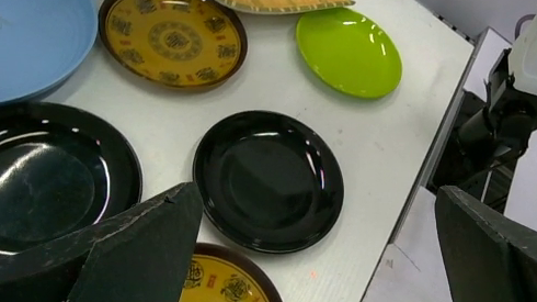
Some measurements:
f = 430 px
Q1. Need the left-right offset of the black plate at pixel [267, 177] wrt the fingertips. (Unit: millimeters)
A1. left by 59 mm

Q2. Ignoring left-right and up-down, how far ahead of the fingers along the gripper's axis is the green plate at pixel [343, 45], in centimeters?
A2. 38.4 cm

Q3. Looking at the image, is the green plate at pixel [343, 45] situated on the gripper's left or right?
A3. right

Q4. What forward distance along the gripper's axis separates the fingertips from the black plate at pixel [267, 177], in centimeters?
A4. 16.4 cm

